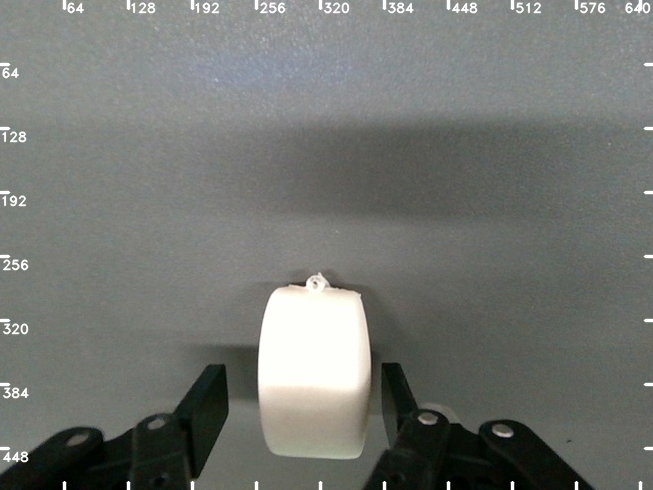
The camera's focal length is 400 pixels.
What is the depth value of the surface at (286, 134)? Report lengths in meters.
0.130 m
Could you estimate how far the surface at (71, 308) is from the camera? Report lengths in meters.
0.161 m
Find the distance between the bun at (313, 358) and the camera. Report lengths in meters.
0.131 m
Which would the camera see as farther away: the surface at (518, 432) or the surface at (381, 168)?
The surface at (381, 168)
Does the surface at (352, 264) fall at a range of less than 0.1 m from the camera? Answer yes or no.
No
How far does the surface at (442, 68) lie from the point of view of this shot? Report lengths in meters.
0.120 m
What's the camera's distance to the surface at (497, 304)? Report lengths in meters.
0.148 m
